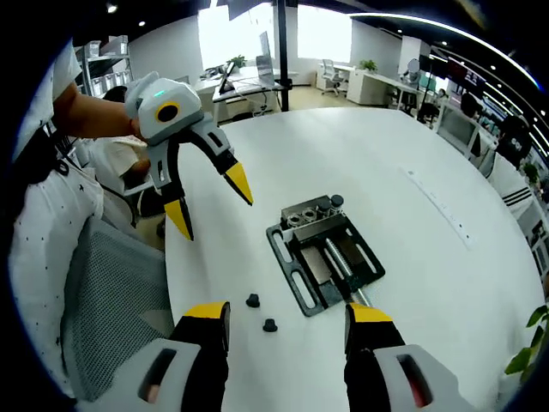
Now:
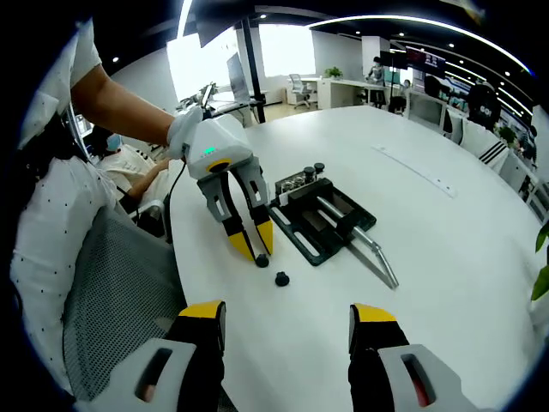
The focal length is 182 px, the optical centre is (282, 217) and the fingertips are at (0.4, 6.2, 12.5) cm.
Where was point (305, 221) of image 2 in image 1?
[307, 267]
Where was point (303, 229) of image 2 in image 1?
[303, 271]
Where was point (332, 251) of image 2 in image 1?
[328, 305]
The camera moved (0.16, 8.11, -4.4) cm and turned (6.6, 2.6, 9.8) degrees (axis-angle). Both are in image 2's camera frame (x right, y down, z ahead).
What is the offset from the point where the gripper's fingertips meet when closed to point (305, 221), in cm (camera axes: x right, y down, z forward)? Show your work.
In image 1: (307, 267)
Lens distortion: small
Without the rotation = (307, 267) rotated by (-6.6, -2.6, -9.8) degrees = (310, 285)
Disparity in y = 285 − 221 = 64 px
Pixels from centre = 285 − 217 = 68 px
Depth = (focal length × move down − pixels from centre × move ahead) ÷ disparity = (182 × 8.11 − 68 × (-4.4)) ÷ 64 = (1476.02 − (-299.2)) ÷ 64 = 1775.22 ÷ 64 = 27.7 cm
Right of the camera = (x − centre x) × depth ÷ focal length = (305 − 282) × 27.7 ÷ 182 = 3.5 cm
Down from the camera = (y − centre y) × depth ÷ focal length = (221 − 217) × 27.7 ÷ 182 = 0.6 cm
Offset = (right, down, depth) − fingertips = (3.5, 0.6, 27.7) − (0.4, 6.2, 12.5) = (3.1, -5.6, 15.2) cm
Between the fingers? no
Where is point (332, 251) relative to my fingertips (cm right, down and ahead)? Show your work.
In image 1: (328, 305)
Lens distortion: too large to triangulate
Depth ≈ 24.0 cm
Right of the camera ≈ 6.9 cm
Down from the camera ≈ 4.8 cm
Offset = (right, down, depth) − fingertips = (6.9, 4.8, 24.0) − (0.4, 6.2, 12.5) = (6.5, -1.4, 11.5) cm
Between the fingers? no
